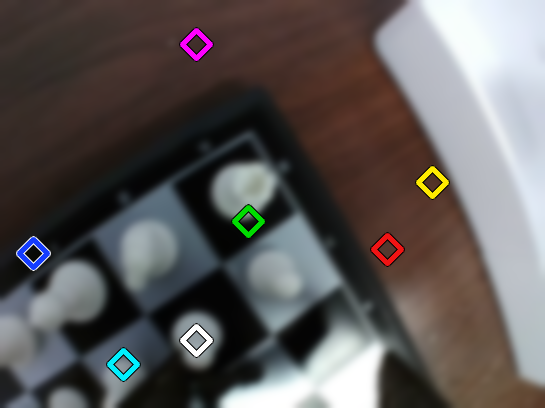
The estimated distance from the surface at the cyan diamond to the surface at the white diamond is 3.1cm.
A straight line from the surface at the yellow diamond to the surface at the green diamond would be 9.9cm long.
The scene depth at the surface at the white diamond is 8.4cm.
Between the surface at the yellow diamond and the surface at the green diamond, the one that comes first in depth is the surface at the green diamond.
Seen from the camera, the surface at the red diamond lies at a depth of 13.7cm.
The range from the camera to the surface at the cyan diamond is 8.8cm.
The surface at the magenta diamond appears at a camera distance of 12.0cm.
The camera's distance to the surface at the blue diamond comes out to 8.6cm.
